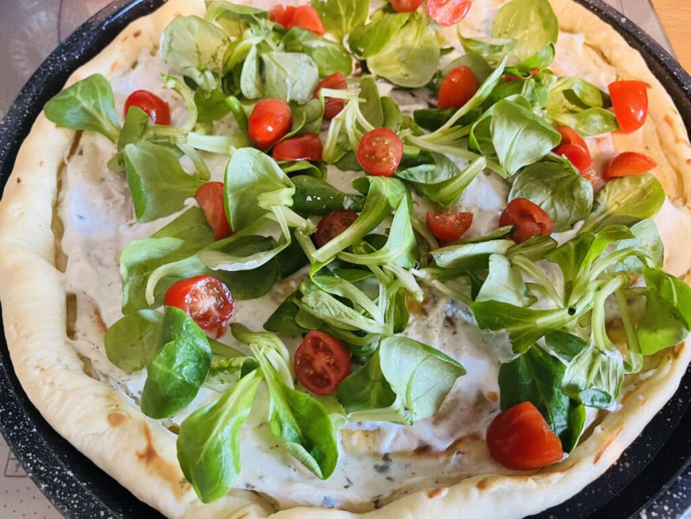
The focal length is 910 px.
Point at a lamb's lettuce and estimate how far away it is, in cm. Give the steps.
Location: (176, 366)
Edges: (161, 417), (189, 316)
Span in pixels = √((189 − 161)² + (417 − 316)²) = 105 px
Physical span ≈ 3.9 cm
Depth = focal length × physical span ÷ span in pixels = 910 × 3.9 ÷ 105 = 33.8 cm
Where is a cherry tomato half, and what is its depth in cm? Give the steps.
Location: (523, 438)
Edges: (491, 423), (560, 459)
Span in pixels = √((560 − 491)² + (459 − 423)²) = 78 px
Physical span ≈ 3.1 cm
Depth = focal length × physical span ÷ span in pixels = 910 × 3.1 ÷ 78 = 36.2 cm
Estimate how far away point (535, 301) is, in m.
0.38
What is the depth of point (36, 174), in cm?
43.4
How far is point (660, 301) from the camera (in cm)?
37.5
